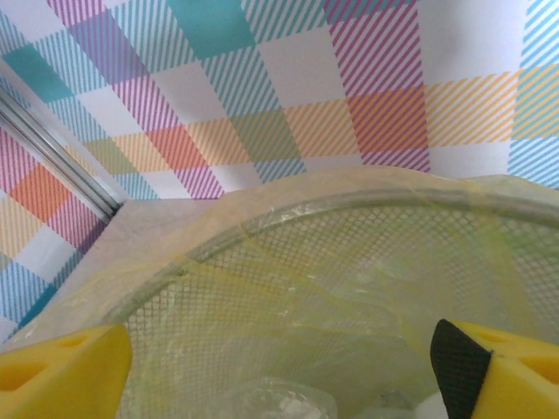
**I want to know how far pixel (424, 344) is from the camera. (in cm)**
20.5 centimetres

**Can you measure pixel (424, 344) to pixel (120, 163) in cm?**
63.9 centimetres

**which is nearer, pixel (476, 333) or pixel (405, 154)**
pixel (476, 333)

